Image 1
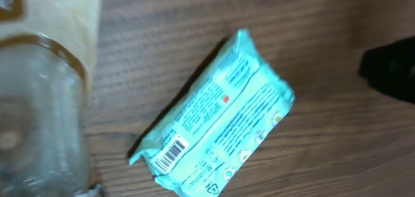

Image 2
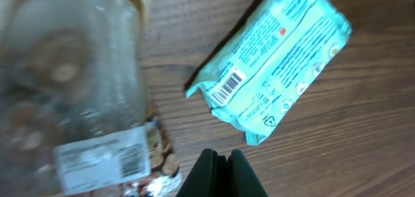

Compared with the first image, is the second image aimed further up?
no

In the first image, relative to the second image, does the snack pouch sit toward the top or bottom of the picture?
bottom

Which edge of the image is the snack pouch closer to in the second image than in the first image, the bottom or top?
top

